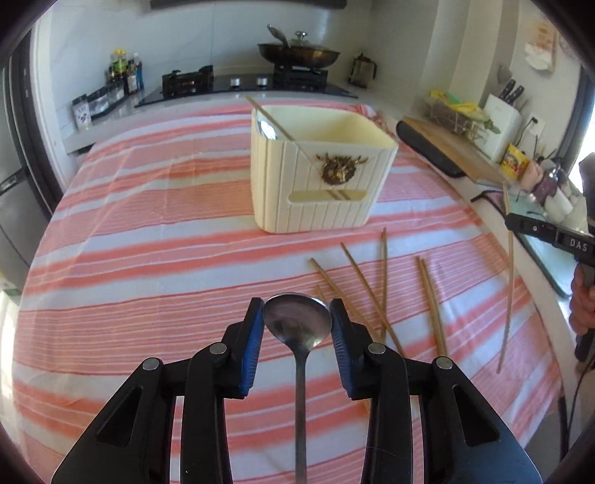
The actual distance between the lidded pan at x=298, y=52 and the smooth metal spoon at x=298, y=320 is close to 32.6 inches.
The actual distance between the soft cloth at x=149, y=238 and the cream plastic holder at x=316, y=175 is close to 8.7 inches.
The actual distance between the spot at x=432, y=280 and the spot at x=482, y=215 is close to 10.0 inches.
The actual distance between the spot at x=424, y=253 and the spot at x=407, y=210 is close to 3.6 inches.
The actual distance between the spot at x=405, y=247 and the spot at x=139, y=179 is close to 17.8 inches.
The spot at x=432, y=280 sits 10.5 inches from the camera.
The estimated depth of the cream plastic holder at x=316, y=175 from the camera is 9.0 inches.
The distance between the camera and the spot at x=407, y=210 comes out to 13.9 inches.
